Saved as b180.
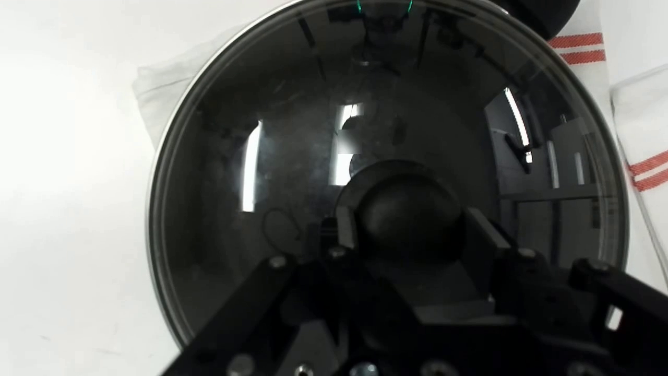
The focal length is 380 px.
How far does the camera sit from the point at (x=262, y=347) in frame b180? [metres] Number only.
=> 0.093
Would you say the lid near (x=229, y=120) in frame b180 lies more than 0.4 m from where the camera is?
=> nope
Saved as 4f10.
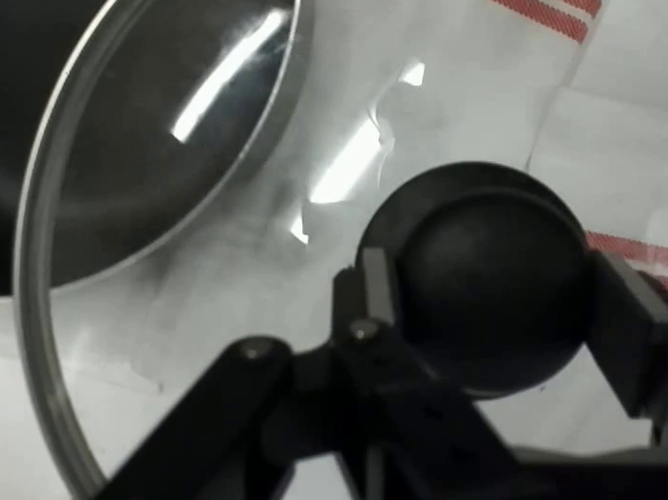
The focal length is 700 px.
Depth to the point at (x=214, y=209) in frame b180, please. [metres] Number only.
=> 0.224
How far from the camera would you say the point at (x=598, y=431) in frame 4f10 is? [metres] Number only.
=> 0.365
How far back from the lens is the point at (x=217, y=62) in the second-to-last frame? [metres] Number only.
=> 0.209
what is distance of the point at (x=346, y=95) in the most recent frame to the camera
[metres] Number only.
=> 0.358
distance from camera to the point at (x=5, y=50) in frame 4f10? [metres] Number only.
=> 0.368
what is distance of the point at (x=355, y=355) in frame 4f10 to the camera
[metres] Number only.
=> 0.119
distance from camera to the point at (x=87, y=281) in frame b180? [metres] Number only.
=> 0.307
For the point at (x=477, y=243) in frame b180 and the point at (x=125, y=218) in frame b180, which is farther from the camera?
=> point at (x=125, y=218) in frame b180
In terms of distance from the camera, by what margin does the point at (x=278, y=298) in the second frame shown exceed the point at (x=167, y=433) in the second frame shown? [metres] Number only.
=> 0.268
